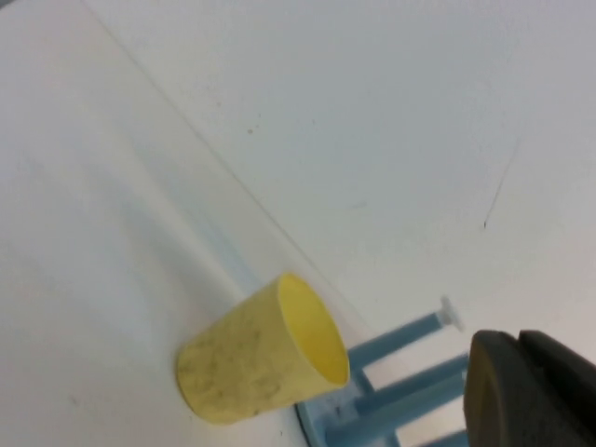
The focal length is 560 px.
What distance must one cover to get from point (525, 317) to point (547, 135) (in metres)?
0.254

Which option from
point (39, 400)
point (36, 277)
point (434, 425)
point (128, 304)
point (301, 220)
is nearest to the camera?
point (39, 400)

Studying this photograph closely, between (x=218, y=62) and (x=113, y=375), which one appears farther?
(x=218, y=62)

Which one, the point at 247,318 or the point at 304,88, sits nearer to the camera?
the point at 247,318

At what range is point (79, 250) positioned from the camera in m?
0.312

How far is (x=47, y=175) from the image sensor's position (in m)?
0.322

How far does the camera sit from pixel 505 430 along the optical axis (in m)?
0.079

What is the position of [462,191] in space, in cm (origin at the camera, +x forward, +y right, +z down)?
(60.9, 18.1, -4.3)

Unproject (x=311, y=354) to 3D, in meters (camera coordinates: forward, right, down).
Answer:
(0.355, 0.011, 0.078)

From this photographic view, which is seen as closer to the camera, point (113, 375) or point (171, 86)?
point (113, 375)

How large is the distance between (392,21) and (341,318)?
329 millimetres

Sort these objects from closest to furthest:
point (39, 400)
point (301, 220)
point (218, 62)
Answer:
point (39, 400) < point (218, 62) < point (301, 220)

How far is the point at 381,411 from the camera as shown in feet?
1.518

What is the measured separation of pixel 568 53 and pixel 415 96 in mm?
145

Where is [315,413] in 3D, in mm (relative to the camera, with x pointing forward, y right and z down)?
(474, 17, 153)

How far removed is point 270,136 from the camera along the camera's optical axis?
0.561m

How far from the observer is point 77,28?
45.3 cm

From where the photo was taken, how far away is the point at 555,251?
0.662 metres

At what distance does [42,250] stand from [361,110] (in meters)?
0.352

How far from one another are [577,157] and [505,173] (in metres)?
0.075

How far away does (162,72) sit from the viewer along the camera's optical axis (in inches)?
20.59

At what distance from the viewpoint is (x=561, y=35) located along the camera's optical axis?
52.4 centimetres

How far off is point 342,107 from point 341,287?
22.5 centimetres
